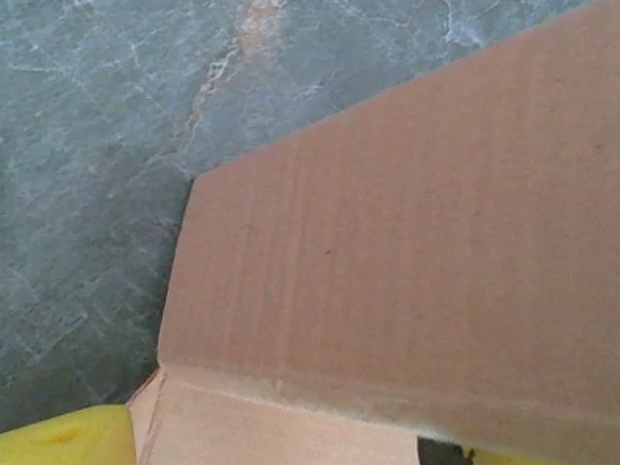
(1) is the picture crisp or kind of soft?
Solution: kind of soft and grainy
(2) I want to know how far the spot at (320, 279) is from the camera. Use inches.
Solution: 3.0 in
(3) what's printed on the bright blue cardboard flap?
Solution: the cardboard flap is plain brown, not blue, and there's no printing to be seen on it.
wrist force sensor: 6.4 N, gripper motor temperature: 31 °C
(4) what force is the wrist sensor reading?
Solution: the wrist force sensor reads 6.4 N.
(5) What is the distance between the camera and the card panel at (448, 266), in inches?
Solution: 2.3 in
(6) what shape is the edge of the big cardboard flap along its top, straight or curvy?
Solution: it's a pretty straight edge that slants up to the right.
